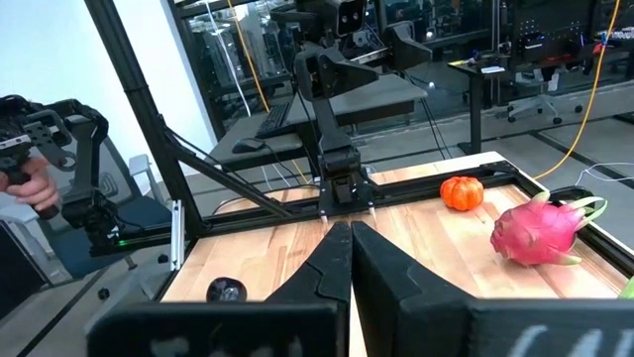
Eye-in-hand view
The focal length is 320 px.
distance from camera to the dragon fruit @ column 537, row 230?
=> It's about 0.438 m away.
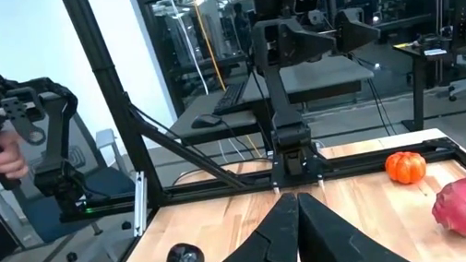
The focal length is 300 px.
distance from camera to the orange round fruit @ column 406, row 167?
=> It's about 0.617 m away.
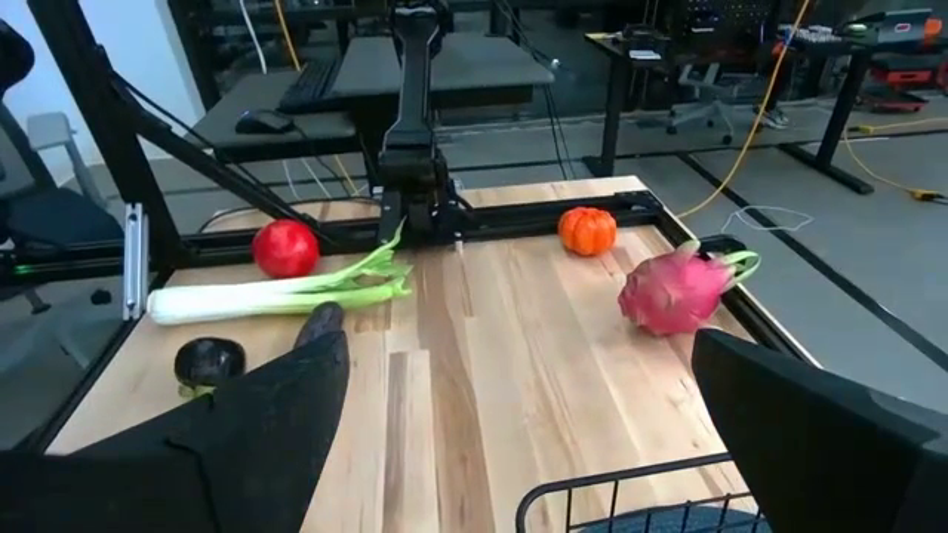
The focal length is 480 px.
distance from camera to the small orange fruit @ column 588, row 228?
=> It's about 0.658 m away.
